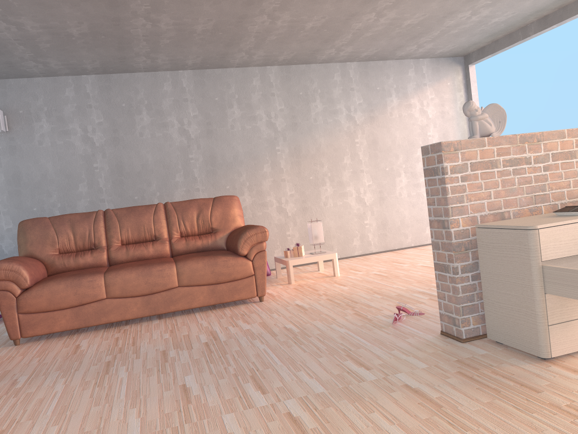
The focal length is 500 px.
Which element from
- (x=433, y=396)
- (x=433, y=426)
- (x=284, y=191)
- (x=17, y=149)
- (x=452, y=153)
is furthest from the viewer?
(x=284, y=191)

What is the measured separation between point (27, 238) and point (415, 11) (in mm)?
4146

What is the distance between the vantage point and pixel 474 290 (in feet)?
8.68

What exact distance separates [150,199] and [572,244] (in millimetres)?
4501

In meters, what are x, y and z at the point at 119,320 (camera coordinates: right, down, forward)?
(-1.34, 0.82, 3.98)

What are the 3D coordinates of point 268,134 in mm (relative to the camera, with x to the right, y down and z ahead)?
(-250, -998, 6086)

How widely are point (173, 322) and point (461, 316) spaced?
2247 mm

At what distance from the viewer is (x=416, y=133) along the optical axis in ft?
21.8

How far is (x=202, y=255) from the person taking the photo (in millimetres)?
4310

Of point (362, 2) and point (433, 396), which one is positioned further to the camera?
point (362, 2)

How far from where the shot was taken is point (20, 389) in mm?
2758

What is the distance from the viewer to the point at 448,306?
8.91 feet

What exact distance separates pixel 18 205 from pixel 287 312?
3370 mm

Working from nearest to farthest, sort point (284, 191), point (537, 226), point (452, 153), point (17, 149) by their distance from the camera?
point (537, 226) < point (452, 153) < point (17, 149) < point (284, 191)

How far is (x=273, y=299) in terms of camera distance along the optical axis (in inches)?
171

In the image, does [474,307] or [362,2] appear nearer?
[474,307]

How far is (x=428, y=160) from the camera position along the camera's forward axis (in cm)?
272

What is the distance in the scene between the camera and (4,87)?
530 centimetres

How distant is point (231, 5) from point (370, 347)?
292 centimetres

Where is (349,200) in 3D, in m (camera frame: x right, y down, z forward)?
(0.77, -0.21, 6.38)

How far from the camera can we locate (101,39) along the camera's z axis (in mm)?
4483

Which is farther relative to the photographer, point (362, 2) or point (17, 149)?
point (17, 149)

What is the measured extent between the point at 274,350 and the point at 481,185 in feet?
4.83
